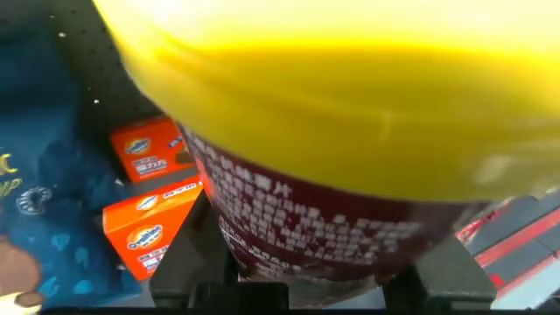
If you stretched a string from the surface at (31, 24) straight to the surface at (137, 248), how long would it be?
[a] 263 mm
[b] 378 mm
[a]
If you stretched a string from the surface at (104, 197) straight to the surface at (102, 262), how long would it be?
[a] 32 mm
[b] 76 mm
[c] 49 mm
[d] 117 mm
[d]
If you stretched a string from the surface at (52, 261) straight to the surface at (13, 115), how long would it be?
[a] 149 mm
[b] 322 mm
[a]
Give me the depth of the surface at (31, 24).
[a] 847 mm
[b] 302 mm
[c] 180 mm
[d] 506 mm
[b]
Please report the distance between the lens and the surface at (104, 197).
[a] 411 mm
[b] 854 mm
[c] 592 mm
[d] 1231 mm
[a]
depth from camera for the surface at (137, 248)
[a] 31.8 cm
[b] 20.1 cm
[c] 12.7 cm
[a]
